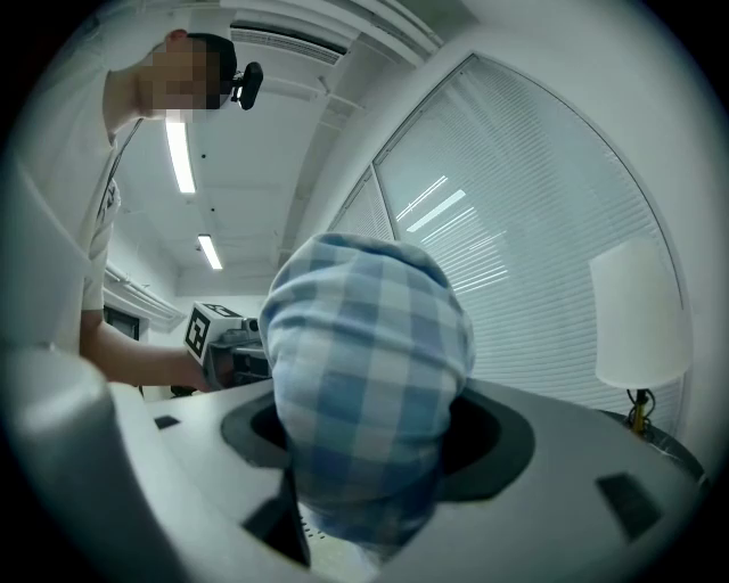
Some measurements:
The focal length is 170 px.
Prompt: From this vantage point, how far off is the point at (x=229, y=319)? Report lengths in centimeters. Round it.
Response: It's roughly 19 cm from the lens.

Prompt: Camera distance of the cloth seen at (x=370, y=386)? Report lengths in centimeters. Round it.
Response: Looks like 6 cm.

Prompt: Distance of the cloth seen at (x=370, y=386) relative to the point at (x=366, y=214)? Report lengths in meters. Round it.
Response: About 1.42 m, straight-line.

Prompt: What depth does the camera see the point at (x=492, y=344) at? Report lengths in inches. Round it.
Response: The point at (x=492, y=344) sits about 23 in away.

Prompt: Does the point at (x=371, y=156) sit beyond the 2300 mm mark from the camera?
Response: No

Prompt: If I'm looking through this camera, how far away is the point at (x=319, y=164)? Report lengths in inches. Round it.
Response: 84 in, roughly.

